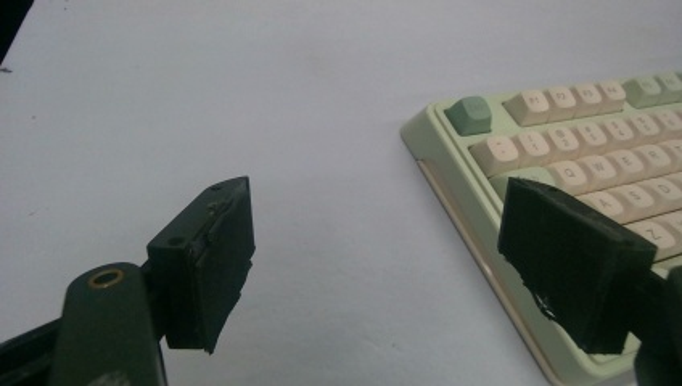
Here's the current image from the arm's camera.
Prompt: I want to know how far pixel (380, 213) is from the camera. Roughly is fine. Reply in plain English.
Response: I'd estimate 7 inches.

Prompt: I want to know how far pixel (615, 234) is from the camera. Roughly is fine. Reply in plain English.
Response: I'd estimate 3 inches.

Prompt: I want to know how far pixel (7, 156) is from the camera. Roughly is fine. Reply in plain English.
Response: I'd estimate 7 inches.

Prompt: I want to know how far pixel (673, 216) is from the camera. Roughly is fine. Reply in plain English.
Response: I'd estimate 6 inches.

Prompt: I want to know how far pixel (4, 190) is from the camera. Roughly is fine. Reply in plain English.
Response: I'd estimate 6 inches.

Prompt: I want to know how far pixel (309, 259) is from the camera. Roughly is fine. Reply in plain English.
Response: I'd estimate 6 inches.

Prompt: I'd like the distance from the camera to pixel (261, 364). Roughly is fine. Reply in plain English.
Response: I'd say 5 inches.

